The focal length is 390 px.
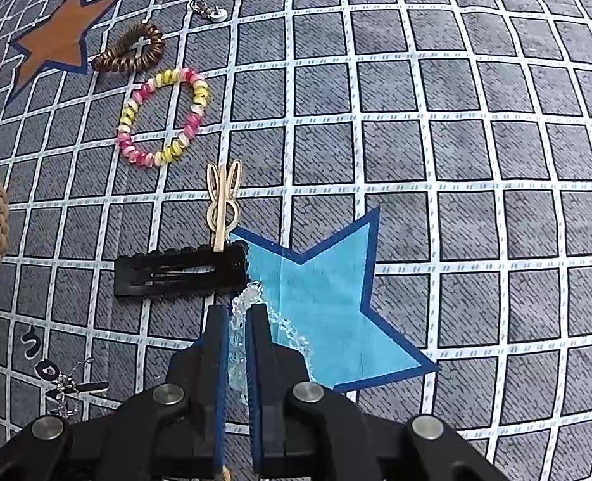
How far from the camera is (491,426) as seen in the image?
16.8 cm

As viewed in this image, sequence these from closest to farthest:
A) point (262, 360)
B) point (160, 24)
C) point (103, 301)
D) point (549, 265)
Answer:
point (262, 360) < point (549, 265) < point (103, 301) < point (160, 24)

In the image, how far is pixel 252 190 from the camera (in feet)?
0.71

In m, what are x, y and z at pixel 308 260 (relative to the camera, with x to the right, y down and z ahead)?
(0.006, 0.010, 0.202)

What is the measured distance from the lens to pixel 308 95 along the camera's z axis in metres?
0.23

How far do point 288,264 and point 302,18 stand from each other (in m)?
0.17

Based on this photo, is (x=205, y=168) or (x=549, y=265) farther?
(x=205, y=168)

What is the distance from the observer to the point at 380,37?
22.3 centimetres

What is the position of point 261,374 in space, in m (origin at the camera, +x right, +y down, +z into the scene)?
(-0.007, 0.030, 0.083)

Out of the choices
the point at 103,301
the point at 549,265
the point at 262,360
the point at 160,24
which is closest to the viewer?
the point at 262,360

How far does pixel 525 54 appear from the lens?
0.676 feet

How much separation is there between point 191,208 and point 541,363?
0.22 m

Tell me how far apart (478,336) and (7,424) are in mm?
318

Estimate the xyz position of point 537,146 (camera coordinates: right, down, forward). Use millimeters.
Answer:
(145, -52, 194)

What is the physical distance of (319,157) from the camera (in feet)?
0.70

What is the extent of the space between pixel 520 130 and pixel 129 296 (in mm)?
248

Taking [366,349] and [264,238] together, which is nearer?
[366,349]

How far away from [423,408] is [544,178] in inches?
5.54

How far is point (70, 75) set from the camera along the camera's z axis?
0.27 metres

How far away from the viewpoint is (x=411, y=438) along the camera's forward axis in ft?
0.21

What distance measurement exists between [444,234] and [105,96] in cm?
25.0

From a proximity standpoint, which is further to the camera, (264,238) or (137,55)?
(137,55)

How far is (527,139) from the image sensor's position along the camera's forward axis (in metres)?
0.20
